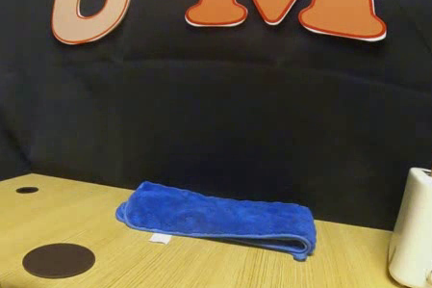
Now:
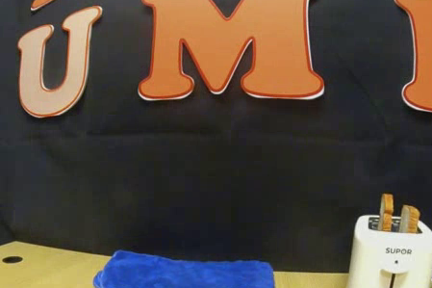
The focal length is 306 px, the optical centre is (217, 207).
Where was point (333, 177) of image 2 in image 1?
[387, 124]
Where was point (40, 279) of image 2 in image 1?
[56, 210]
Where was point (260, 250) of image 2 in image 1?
[300, 193]
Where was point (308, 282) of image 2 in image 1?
[347, 236]
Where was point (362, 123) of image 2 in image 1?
[421, 74]
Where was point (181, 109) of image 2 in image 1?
[231, 38]
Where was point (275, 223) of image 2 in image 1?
[321, 167]
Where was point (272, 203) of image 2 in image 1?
[321, 144]
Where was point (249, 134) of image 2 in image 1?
[304, 69]
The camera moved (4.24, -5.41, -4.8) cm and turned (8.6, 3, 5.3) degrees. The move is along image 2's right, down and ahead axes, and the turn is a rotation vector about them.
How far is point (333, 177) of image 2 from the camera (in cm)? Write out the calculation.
In image 1: (387, 124)
Lens distortion: too large to triangulate
Estimated depth ≈ 54.2 cm
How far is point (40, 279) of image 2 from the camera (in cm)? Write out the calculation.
In image 1: (56, 210)
Lens distortion: too large to triangulate
Estimated depth ≈ 56.2 cm
